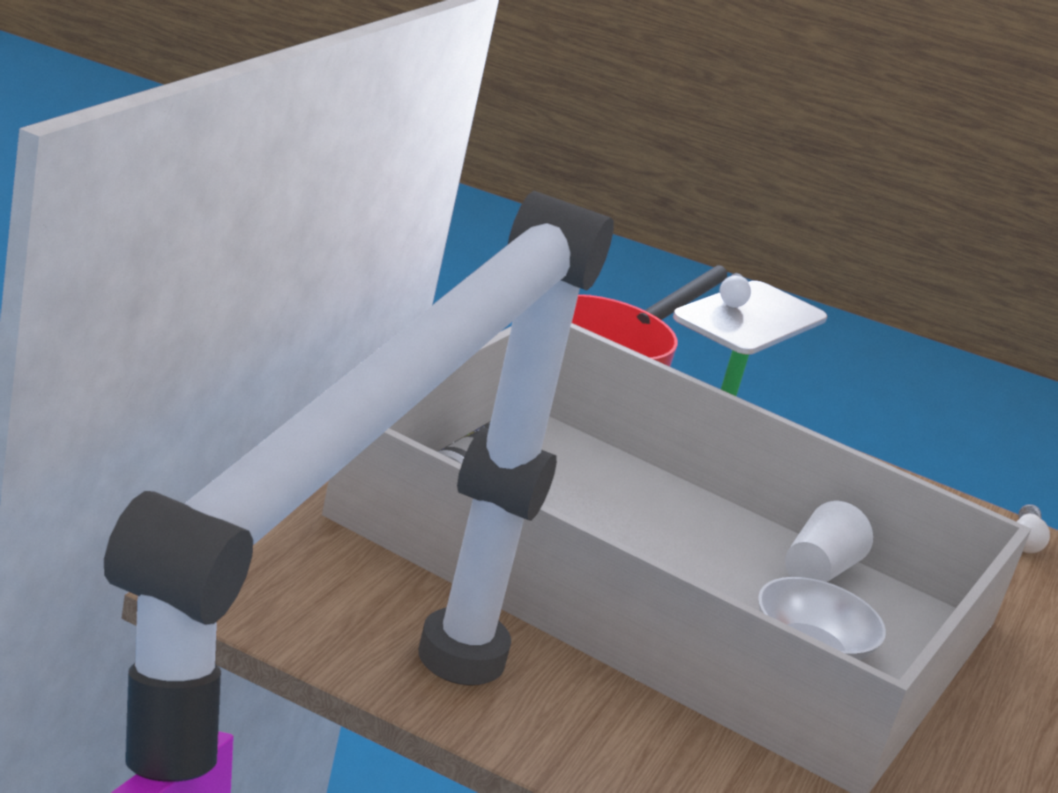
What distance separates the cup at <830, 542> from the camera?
Roughly 6.1 feet.
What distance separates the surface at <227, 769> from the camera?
Roughly 3.8 feet.
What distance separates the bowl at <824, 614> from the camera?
Roughly 6.0 feet.
